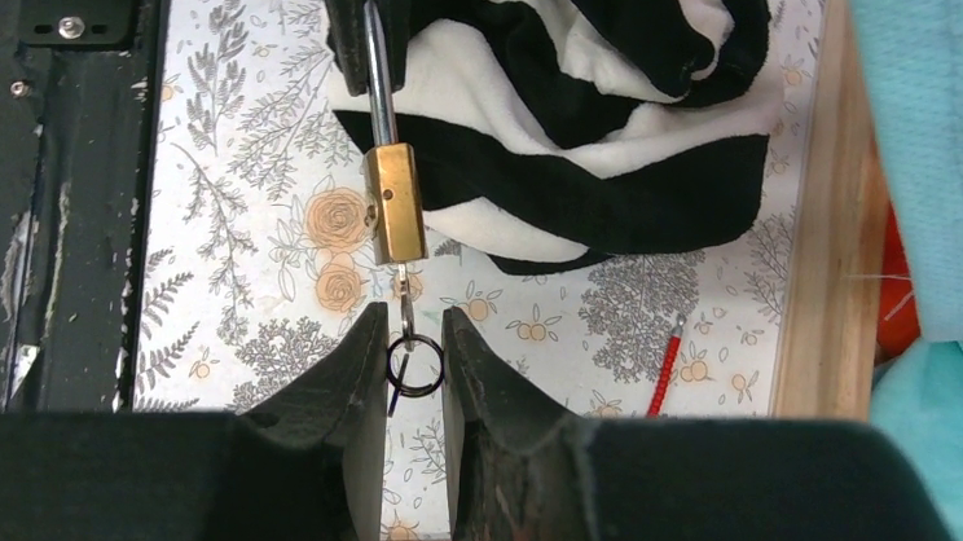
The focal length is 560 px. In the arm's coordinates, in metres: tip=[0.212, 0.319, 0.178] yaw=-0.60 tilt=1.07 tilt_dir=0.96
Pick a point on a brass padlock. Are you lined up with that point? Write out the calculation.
Brass padlock: at (388, 159)
Spot straight below the gripper: (417, 342)
Error right in the picture ≈ -0.006 m
Error up in the picture ≈ 0.032 m
Picture right, in the arm's axes = (cos(yaw), sin(yaw)) = (cos(-0.60), sin(-0.60)) = (0.825, -0.565)
Picture up, in the arm's axes = (-sin(yaw), cos(yaw)) = (0.565, 0.825)
Move = error right × picture right + error up × picture up = -0.006 × (0.825, -0.565) + 0.032 × (0.565, 0.825) = (0.013, 0.030) m
New position = tip + move = (0.212, 0.319) + (0.013, 0.030) = (0.225, 0.349) m
Length of the move = √(0.013² + 0.030²) = 0.033 m
Lined up (within 0.02 m)? 0.033 ≥ 0.02, so no
